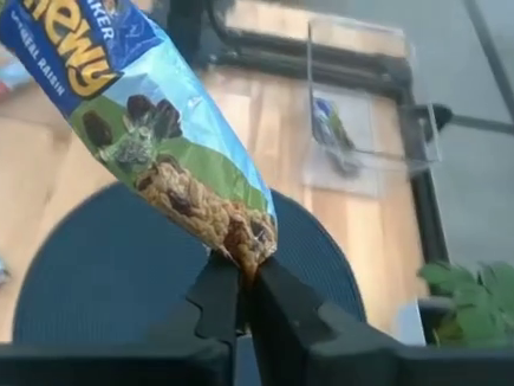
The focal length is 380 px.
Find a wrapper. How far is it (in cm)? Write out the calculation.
Position in the image: (101, 58)
Endpoints: (90, 151), (187, 65)
Apparent size = sqrt((187 - 90)**2 + (151 - 65)**2) = 130 px
Real size ~ 3.4 cm
Distance from the camera = focal length * real size / apparent size = 380 * 3.4 / 130 = 9.9 cm
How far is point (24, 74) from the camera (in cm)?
52.9
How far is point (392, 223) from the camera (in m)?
0.505
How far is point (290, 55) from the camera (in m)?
0.631
